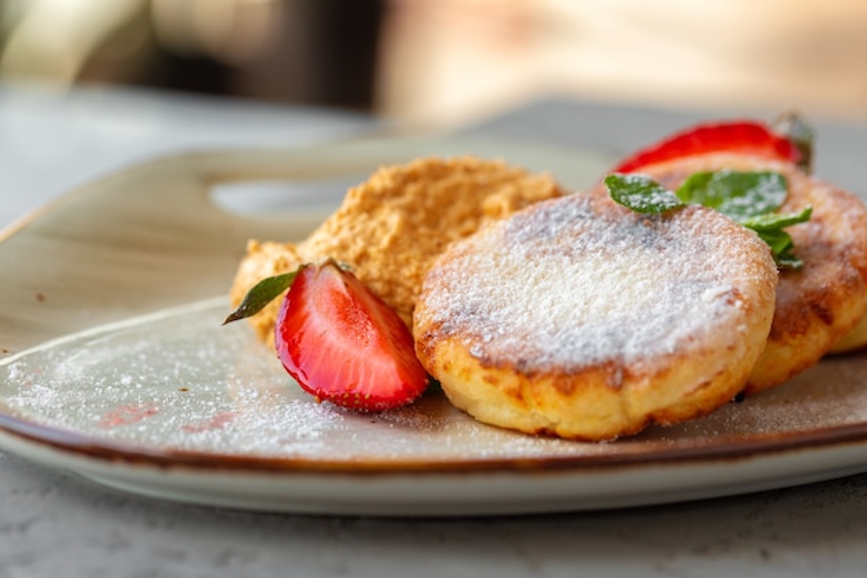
Q: Among the green mint sprig at 722,198 and the golden fried pancake at 596,316, which one is larger lengthwise?
A: golden fried pancake
Q: Which has the lower depth value, the golden fried pancake at 596,316 or the sliced strawberry at 716,143?
A: golden fried pancake
Q: What is the distance between the camera and the green mint sprig at 722,198, in cm? Digits only.
A: 36.9
